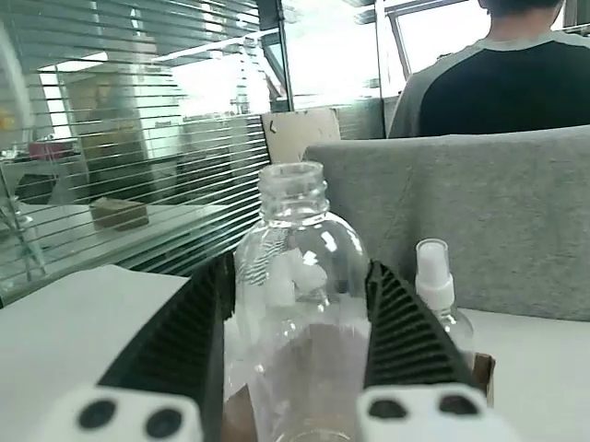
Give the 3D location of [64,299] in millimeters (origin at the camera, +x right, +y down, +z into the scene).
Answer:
(-409, 135, 719)

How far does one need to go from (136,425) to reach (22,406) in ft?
1.56

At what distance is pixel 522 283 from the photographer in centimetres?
48.0

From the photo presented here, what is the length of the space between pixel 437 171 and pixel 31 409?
1.658ft

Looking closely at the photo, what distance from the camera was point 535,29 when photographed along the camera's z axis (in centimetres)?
69.6

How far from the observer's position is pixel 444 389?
0.08 meters

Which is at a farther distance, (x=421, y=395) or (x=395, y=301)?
(x=395, y=301)

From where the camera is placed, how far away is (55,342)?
573mm

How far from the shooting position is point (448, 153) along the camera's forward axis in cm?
47.4

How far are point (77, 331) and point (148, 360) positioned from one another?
1.949ft

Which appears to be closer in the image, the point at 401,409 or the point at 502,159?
the point at 401,409

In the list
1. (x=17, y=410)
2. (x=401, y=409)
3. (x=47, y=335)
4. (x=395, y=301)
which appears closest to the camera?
(x=401, y=409)

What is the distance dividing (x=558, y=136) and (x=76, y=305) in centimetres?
72.6

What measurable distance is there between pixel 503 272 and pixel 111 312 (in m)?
0.56

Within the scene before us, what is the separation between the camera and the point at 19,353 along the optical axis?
550 mm

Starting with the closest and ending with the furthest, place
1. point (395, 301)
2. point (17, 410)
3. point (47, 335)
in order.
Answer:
point (395, 301) < point (17, 410) < point (47, 335)

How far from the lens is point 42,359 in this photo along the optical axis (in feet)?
1.73

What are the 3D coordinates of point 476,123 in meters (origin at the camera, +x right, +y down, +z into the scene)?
(0.290, -0.163, 0.697)

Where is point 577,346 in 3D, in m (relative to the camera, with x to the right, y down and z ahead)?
(0.277, 0.126, 0.419)

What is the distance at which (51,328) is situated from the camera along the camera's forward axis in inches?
24.24

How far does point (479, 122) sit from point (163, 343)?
709 mm

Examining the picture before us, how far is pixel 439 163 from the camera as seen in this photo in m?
0.48

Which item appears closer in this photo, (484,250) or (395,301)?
(395,301)
